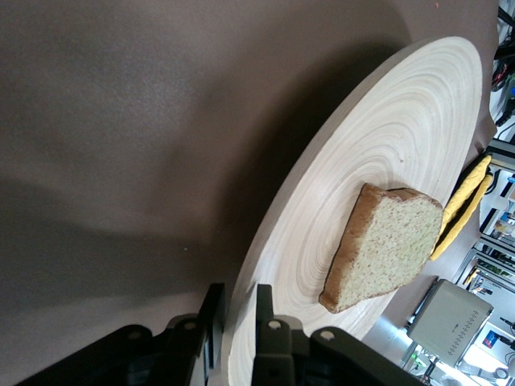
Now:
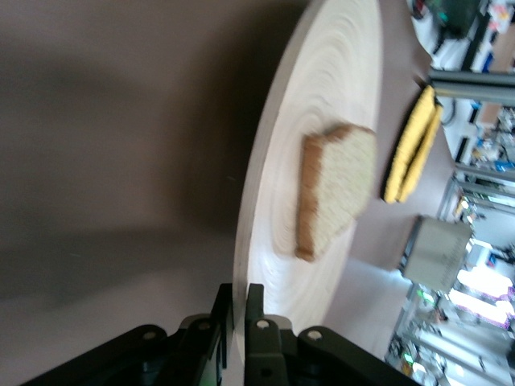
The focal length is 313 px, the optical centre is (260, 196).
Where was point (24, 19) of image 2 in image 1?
[234, 31]
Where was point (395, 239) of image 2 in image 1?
[412, 296]
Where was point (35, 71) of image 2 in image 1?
[223, 77]
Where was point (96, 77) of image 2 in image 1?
[261, 92]
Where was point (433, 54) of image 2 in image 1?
[496, 124]
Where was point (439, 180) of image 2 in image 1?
[463, 247]
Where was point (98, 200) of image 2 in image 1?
[221, 205]
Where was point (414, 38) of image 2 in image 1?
[487, 107]
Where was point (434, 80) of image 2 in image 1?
[493, 150]
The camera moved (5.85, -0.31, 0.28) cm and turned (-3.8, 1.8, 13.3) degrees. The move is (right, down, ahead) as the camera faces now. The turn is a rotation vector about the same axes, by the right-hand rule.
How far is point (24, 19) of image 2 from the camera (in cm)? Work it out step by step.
Match in image 1: (234, 31)
Lens distortion: small
Without the rotation = (234, 31) rotated by (3.8, -1.8, -13.3) degrees = (182, 15)
Shift in x = 182 - 24 = 158 px
Pixels from centre = 182 - 260 = -78 px
Depth = (focal length · move right - pixels from centre · move ahead) / shift = (313 · 5.85 - (-78) · 0.28) / 158 = (1831.05 - (-21.84)) / 158 = 1852.89 / 158 = 11.7 cm
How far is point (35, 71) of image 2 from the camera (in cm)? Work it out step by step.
Match in image 1: (223, 77)
Lens distortion: small
Without the rotation = (223, 77) rotated by (3.8, -1.8, -13.3) degrees = (182, 65)
Shift in x = 182 - 35 = 147 px
Pixels from centre = 182 - 260 = -78 px
Depth = (focal length · move right - pixels from centre · move ahead) / shift = (313 · 5.85 - (-78) · 0.28) / 147 = (1831.05 - (-21.84)) / 147 = 1852.89 / 147 = 12.6 cm
